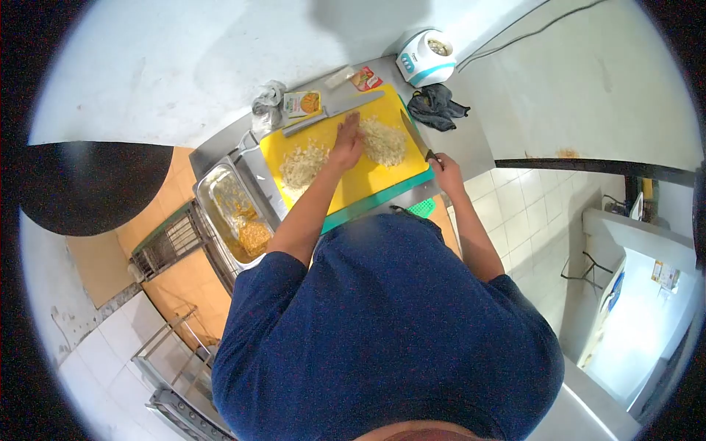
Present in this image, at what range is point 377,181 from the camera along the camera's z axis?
0.662 m

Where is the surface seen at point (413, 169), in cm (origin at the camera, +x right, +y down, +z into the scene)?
(14.3, -15.2, 66.2)

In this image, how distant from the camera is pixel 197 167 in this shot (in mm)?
585

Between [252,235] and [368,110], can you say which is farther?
[252,235]

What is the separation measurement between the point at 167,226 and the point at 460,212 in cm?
197.3

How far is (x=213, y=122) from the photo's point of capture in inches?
20.04

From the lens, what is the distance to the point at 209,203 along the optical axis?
0.608 metres

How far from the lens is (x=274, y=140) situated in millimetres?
587

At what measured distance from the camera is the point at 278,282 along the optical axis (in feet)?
1.029

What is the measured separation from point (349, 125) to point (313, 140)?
0.110m

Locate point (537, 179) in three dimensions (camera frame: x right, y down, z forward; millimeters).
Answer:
(1608, -382, 1641)

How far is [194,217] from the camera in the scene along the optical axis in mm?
1291

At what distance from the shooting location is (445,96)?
2.053ft

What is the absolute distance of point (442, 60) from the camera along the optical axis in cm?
49.8

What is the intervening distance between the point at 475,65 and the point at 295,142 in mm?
793

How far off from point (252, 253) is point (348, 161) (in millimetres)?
426

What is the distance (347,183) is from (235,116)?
0.412m

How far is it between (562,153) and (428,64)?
0.609 metres

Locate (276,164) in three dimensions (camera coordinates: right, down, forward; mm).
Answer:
(-264, -162, 613)

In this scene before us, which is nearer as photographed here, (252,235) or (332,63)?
(332,63)
